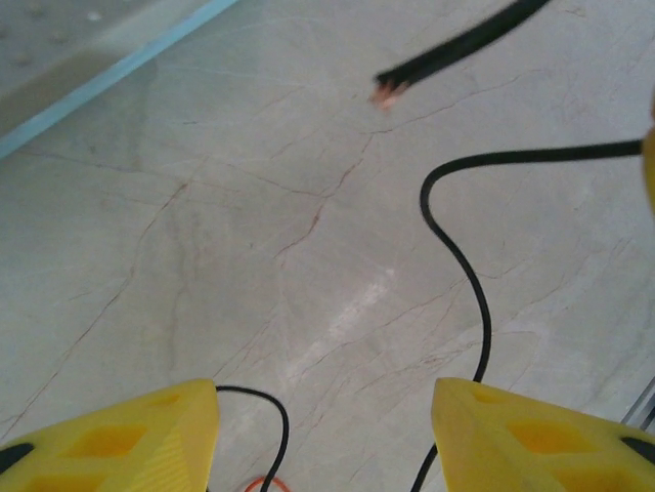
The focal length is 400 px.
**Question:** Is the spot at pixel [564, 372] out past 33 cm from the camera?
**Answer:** No

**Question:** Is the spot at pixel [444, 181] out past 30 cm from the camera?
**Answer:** No

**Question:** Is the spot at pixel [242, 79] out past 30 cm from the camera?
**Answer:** No

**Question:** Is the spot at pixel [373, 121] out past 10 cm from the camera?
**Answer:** Yes

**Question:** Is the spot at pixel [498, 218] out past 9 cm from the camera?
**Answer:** Yes

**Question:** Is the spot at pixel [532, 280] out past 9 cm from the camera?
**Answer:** Yes

